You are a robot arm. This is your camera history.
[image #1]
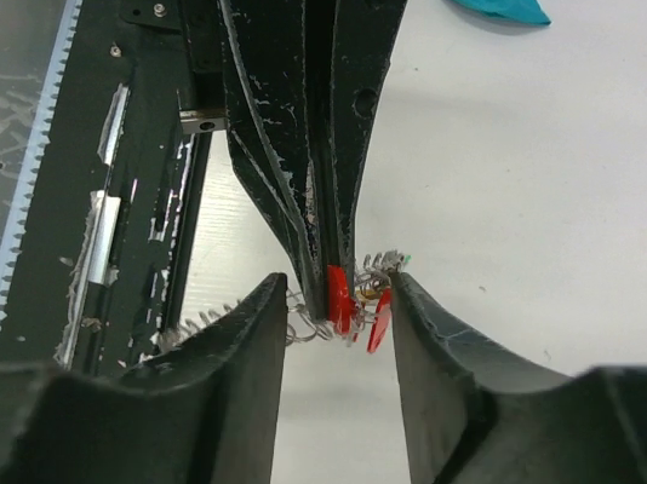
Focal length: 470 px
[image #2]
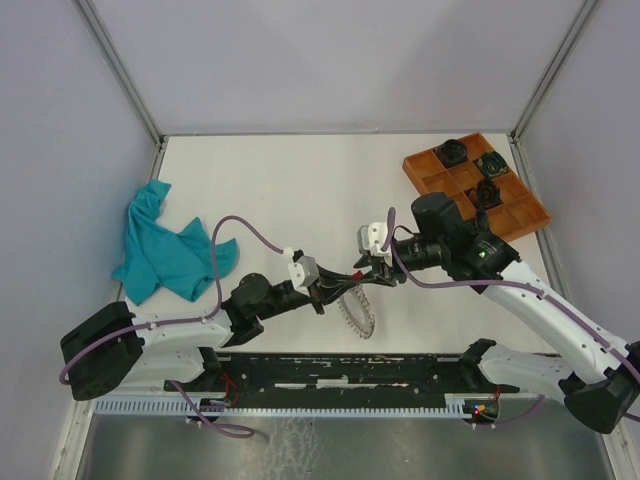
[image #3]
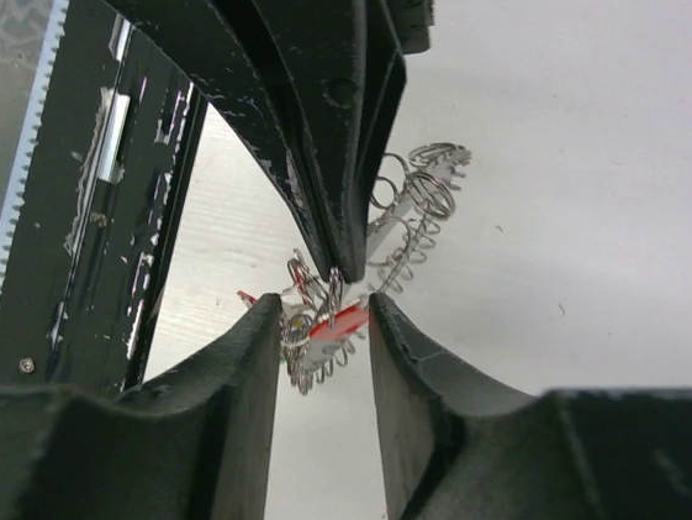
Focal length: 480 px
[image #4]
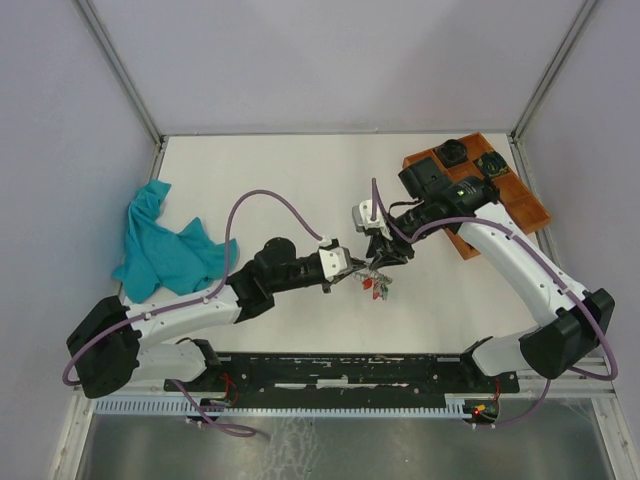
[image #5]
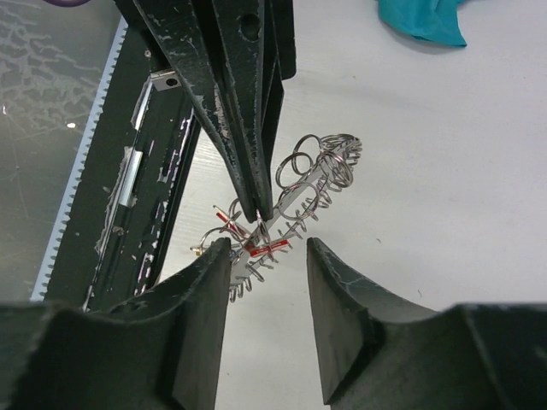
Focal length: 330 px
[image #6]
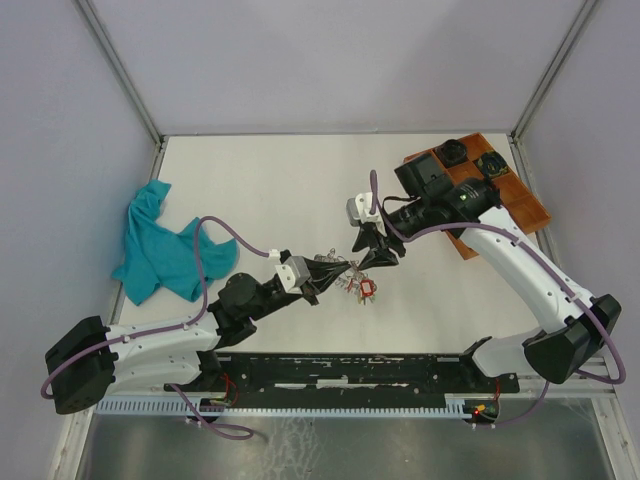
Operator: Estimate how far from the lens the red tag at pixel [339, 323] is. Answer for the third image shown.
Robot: 19.4 cm
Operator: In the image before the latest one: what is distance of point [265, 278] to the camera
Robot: 39.5 cm
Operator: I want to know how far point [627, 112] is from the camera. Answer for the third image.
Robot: 38.2 cm
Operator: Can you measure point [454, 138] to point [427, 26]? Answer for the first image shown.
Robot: 11.9 cm
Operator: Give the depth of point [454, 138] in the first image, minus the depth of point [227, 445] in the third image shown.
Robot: 35.8 cm
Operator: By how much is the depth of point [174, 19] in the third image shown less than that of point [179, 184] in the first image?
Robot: 30.1 cm
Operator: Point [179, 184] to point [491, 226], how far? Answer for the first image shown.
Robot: 27.1 cm
